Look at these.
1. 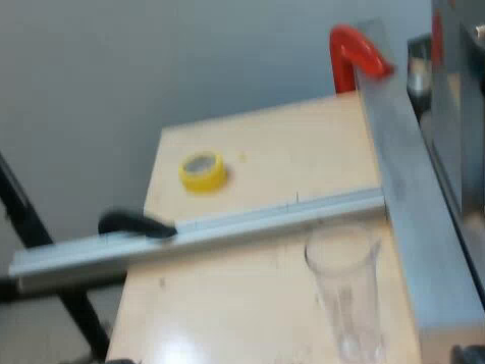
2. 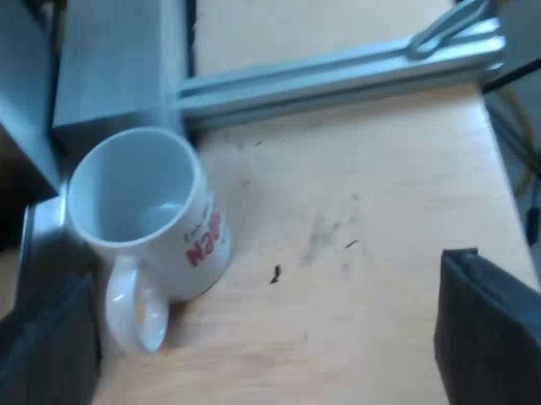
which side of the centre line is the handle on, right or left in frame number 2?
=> Left
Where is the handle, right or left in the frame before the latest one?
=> Right
